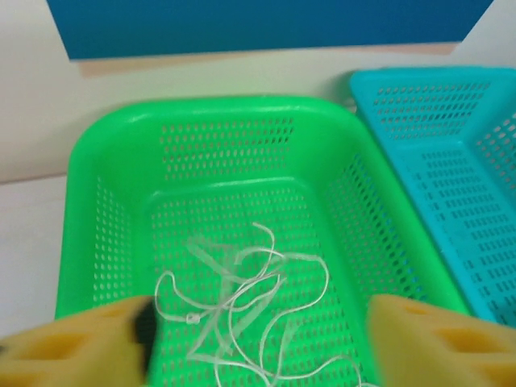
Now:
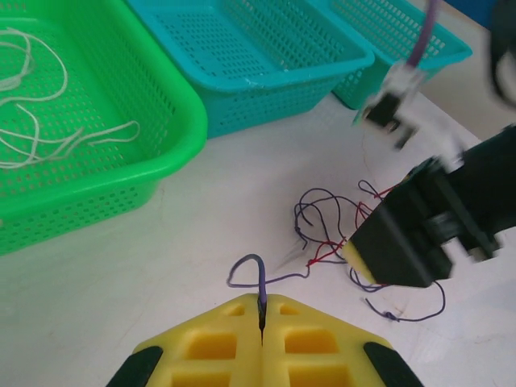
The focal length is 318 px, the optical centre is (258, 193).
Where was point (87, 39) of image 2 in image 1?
[351, 232]
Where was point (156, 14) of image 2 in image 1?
[401, 157]
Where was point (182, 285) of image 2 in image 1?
out of view
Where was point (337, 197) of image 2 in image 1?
out of view
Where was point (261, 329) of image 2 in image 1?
on the gripper
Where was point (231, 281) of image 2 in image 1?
out of view
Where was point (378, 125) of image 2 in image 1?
out of view
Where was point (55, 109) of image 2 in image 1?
[308, 325]
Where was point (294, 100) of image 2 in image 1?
out of view
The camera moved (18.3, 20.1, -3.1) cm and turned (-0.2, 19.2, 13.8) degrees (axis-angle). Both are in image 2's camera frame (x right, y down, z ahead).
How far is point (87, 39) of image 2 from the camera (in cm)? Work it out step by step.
In image 1: (351, 232)
Lens distortion: small
Without the rotation = (351, 232) rotated by (0.2, -19.2, -13.8) degrees = (249, 219)
Disparity in y = 219 - 39 = 180 px
Pixels from centre = 219 - 193 = 26 px
Depth = (focal length * move down - pixels from centre * move ahead) / disparity = (318 * 20.1 - 26 * (-3.1)) / 180 = (6391.8 - (-80.6)) / 180 = 6472.4 / 180 = 36.0 cm
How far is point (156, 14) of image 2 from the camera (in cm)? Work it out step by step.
In image 1: (401, 157)
Lens distortion: small
Without the rotation = (401, 157) rotated by (0.2, -19.2, -13.8) degrees = (275, 141)
Disparity in y = 141 - 14 = 127 px
Pixels from centre = 141 - 193 = -52 px
Depth = (focal length * move down - pixels from centre * move ahead) / disparity = (318 * 20.1 - (-52) * (-3.1)) / 127 = (6391.8 - 161.2) / 127 = 6230.6 / 127 = 49.1 cm
